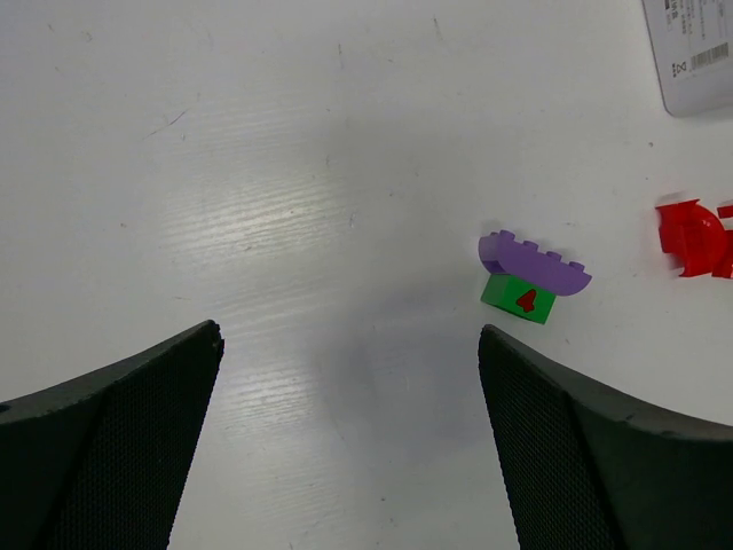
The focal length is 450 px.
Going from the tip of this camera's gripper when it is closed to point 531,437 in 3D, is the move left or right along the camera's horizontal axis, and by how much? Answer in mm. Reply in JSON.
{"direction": "right", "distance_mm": 44}

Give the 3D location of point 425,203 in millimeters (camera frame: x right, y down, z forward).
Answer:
(39, -48, 287)

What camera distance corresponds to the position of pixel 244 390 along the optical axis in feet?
0.934

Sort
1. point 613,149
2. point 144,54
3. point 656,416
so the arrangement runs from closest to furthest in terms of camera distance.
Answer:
point 656,416 → point 144,54 → point 613,149

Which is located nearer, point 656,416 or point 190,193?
point 656,416

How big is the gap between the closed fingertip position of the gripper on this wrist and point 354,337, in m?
0.140

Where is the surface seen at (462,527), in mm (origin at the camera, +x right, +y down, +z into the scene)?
(65, 167, 297)

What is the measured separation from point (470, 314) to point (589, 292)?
8.2cm

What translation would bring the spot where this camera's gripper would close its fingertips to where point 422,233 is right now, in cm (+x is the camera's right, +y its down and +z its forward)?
(4.3, -4.6, 13.9)

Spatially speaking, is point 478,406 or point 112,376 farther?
point 478,406

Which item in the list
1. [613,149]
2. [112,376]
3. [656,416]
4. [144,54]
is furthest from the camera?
[613,149]

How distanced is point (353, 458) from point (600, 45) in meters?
0.315

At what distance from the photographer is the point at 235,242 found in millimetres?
281

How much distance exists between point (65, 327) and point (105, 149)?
0.113 m

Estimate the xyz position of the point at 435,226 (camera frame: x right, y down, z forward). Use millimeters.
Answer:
(46, -33, 288)

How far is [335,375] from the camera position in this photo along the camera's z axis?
28.8cm

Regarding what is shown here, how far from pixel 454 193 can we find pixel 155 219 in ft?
0.620

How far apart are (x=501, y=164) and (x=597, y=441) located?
0.802 ft

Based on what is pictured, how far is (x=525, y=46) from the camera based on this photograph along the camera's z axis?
0.944ft

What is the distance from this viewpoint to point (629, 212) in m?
0.296

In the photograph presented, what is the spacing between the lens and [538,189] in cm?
29.2

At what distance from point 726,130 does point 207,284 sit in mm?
358

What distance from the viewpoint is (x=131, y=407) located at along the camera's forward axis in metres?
0.094

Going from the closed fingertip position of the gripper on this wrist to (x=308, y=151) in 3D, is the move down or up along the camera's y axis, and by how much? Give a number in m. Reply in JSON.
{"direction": "up", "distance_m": 0.097}

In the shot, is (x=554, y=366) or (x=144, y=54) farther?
(x=144, y=54)

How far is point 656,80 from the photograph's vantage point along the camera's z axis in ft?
0.966

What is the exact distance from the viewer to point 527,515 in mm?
103
